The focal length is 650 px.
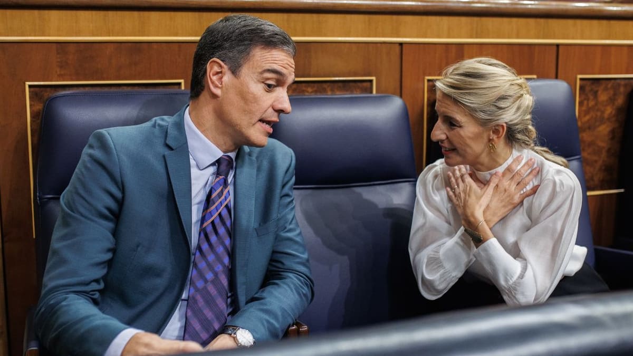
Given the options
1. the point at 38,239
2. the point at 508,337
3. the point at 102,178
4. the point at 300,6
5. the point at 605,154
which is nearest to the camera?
the point at 508,337

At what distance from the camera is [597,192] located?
2371 millimetres

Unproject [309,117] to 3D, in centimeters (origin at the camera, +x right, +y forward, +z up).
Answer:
(-2, 175, 16)

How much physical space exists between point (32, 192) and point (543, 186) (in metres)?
1.32

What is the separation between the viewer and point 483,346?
356 mm

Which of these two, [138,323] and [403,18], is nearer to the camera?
[138,323]

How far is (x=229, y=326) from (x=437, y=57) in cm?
119

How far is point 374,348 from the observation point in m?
0.35

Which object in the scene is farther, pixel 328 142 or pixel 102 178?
pixel 328 142

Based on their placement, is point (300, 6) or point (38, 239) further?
point (300, 6)

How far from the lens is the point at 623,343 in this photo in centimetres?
38

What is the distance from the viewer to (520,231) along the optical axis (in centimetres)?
161

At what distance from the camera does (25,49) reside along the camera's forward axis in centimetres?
168

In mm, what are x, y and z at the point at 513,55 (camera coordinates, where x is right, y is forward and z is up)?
(664, 2201, 413)

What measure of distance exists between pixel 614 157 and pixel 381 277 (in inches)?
44.1

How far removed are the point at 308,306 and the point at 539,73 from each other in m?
1.18

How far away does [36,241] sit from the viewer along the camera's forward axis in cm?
157

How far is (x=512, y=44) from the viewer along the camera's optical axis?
86.4 inches

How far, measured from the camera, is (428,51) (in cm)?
210

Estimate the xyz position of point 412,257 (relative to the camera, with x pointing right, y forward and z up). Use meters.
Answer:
(0.25, 1.72, -0.21)

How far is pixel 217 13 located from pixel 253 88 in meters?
0.53

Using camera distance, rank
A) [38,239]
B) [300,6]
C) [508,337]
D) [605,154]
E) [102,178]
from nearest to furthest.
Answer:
[508,337], [102,178], [38,239], [300,6], [605,154]

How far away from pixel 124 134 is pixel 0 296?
2.53 feet
